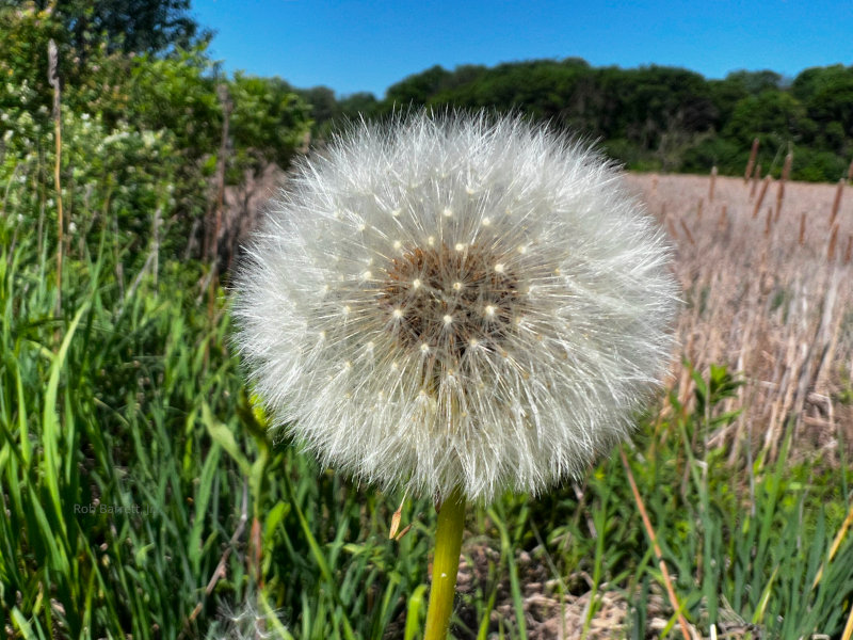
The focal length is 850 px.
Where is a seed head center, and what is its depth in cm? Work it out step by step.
Pixel: (450, 299)
Opposite edges: (379, 298), (521, 301)
Span in the image = √((521 - 379)² + (301 - 298)²) = 142 px
True span ≈ 1.5 cm
Distance from the camera = focal length × true span / span in the image = 850 × 1.5 / 142 = 9.0 cm
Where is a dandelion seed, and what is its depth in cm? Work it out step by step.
Pixel: (455, 305)
Opposite edges: (235, 305), (676, 305)
Span in the image = 676 - 235 = 441 px
True span ≈ 4.7 cm
Distance from the camera = focal length × true span / span in the image = 850 × 4.7 / 441 = 9.1 cm
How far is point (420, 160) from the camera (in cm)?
9.7
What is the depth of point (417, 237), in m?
0.09
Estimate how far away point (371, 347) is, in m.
0.09
